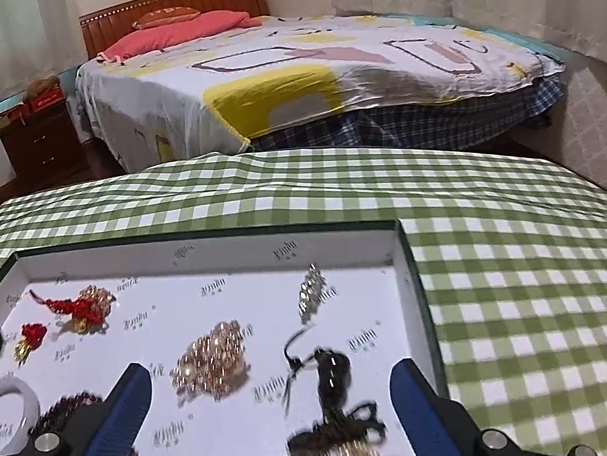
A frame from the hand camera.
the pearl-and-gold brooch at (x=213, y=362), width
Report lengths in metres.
0.05
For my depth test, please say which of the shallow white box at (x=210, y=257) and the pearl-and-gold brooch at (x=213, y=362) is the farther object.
shallow white box
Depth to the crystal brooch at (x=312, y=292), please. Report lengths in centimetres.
23
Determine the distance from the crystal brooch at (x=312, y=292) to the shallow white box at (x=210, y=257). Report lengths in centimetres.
8
